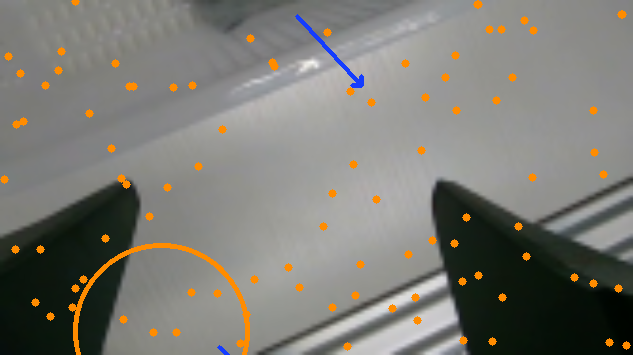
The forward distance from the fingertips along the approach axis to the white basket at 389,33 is 4.0 inches.
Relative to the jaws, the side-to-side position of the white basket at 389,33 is 1.9 inches to the right.
